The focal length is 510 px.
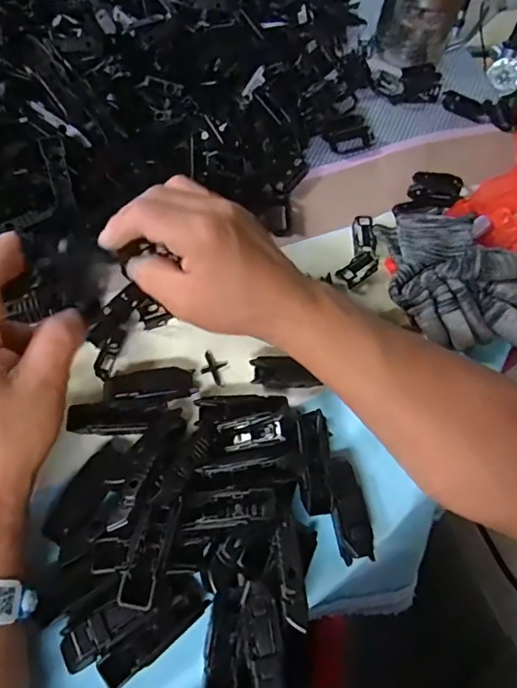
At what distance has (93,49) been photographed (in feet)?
1.578

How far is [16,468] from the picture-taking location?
0.912 ft

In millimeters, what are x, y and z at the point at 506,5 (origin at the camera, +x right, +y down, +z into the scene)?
(1100, -1504, 2211)

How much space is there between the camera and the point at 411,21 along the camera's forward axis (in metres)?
0.578

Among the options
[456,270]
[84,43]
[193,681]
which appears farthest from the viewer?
[84,43]

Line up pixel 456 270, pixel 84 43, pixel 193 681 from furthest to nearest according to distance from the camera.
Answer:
pixel 84 43, pixel 456 270, pixel 193 681

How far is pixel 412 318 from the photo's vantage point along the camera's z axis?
41.4cm

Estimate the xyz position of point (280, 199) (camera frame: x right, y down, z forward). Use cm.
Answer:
(2.1, -13.9, 48.3)

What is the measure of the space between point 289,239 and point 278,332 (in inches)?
6.44

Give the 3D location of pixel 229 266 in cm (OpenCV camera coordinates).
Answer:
(-1.8, -4.8, 30.9)

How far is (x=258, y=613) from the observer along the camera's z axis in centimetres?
29.5

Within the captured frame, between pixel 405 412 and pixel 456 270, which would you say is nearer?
pixel 405 412

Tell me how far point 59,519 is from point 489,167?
1.618ft

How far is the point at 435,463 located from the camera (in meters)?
0.339

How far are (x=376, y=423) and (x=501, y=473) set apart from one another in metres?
0.080

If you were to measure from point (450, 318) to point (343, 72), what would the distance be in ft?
1.175

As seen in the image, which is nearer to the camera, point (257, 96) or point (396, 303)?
point (396, 303)

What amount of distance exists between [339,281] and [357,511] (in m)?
0.185

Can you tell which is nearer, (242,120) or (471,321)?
(471,321)

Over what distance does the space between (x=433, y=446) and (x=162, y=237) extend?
8.60 inches

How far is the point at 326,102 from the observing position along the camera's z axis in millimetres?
543

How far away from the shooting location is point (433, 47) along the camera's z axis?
0.604 m

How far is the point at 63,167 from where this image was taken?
418 mm
